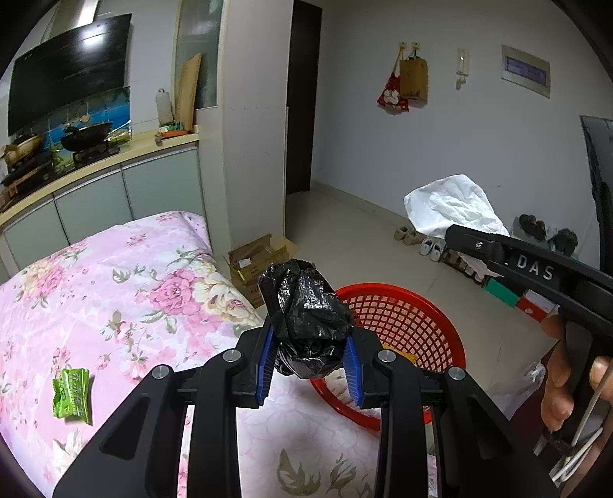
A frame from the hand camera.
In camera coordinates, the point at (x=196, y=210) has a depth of 110.6 centimeters.
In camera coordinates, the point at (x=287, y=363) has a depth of 10.0 centimeters.
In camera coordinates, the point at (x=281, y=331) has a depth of 9.1 centimeters.
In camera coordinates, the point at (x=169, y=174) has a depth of 90.7 centimeters.
